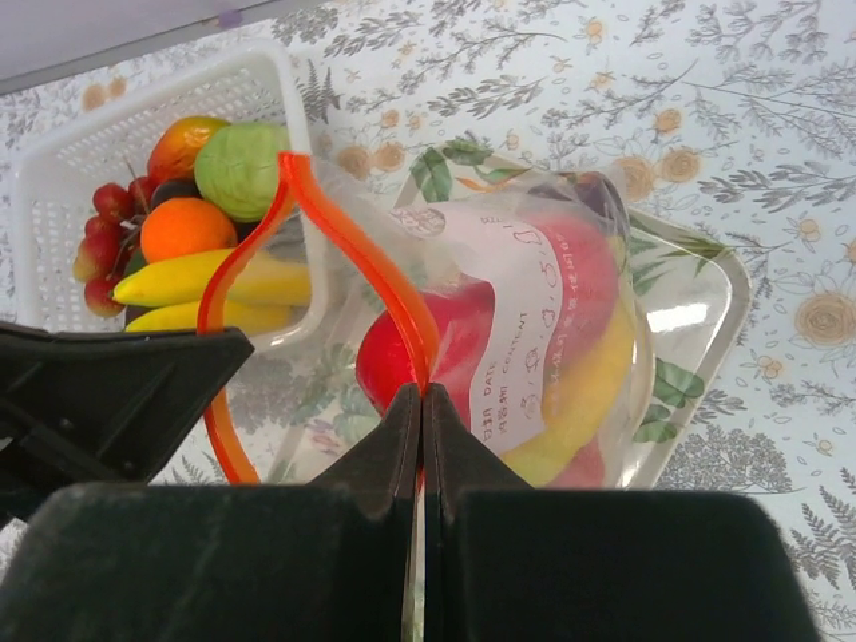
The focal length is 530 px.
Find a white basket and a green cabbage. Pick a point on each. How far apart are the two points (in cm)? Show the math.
White basket: at (245, 83), depth ≈ 47.8 cm
Green cabbage: at (236, 170), depth ≈ 43.0 cm
Gap across the image ≈ 9.5 cm
Depth gap = 47.8 - 43.0 = 4.8 cm
Total distance = sqrt(gap across the image^2 + depth gap^2) = sqrt(9.5^2 + 4.8^2) = 10.6 cm
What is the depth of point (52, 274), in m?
0.544
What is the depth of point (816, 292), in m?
0.390
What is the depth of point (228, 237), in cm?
44.5
